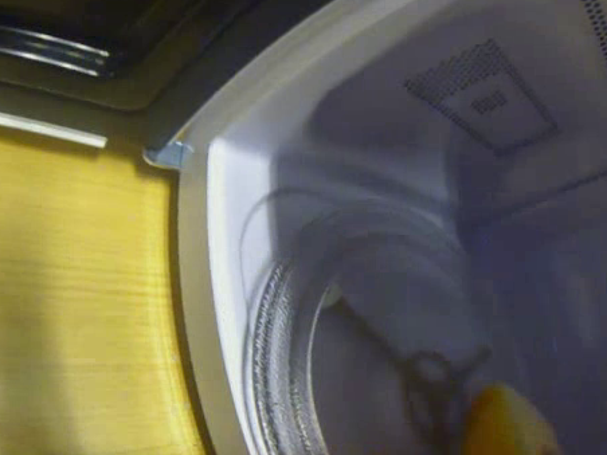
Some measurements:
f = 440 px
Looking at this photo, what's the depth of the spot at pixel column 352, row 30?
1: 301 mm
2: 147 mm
2: 147 mm
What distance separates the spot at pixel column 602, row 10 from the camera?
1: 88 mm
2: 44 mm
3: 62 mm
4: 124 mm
4: 124 mm
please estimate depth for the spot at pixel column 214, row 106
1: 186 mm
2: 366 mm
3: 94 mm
1: 186 mm
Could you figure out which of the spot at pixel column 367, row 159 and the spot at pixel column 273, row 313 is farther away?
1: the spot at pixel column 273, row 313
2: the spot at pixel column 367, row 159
2: the spot at pixel column 367, row 159
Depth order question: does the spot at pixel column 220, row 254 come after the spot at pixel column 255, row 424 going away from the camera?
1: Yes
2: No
1: Yes
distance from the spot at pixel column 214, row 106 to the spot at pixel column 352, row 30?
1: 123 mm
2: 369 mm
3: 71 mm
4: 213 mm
3: 71 mm
